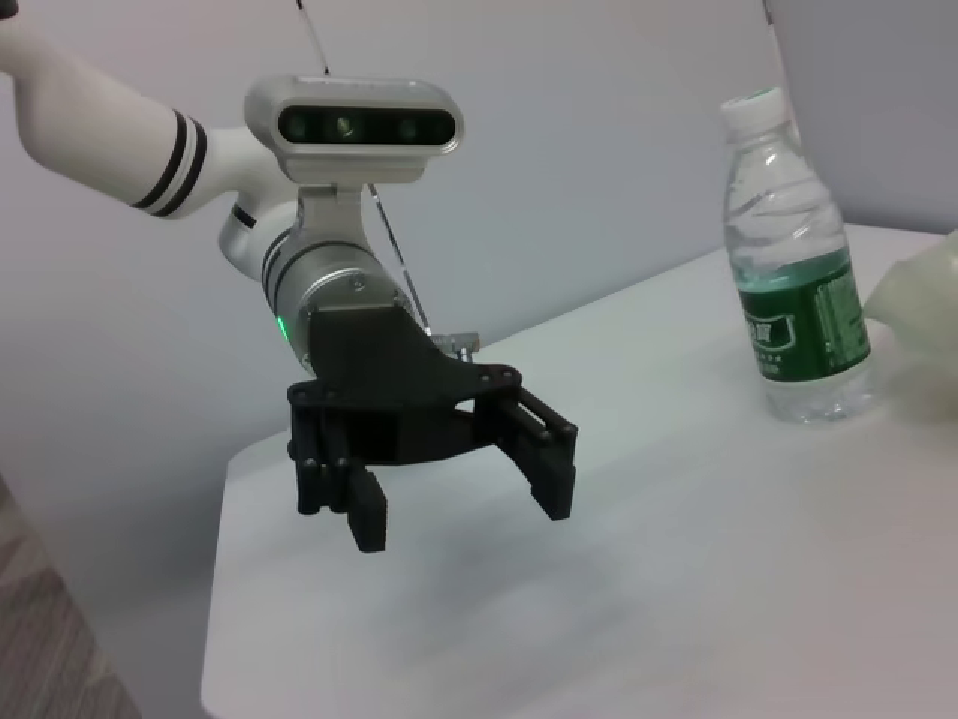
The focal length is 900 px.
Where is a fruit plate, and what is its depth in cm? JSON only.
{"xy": [921, 307], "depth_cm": 49.5}
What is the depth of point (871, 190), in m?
0.809
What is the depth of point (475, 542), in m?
0.508
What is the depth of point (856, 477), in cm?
43.8
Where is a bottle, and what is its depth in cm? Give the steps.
Pixel: (792, 286)
Edges: (750, 96), (831, 420)
Apparent size = √((831 - 750)² + (420 - 96)²) = 334 px
True size ≈ 17.7 cm
Distance from the camera = focal length · true size / apparent size = 900 · 17.7 / 334 = 47.7 cm
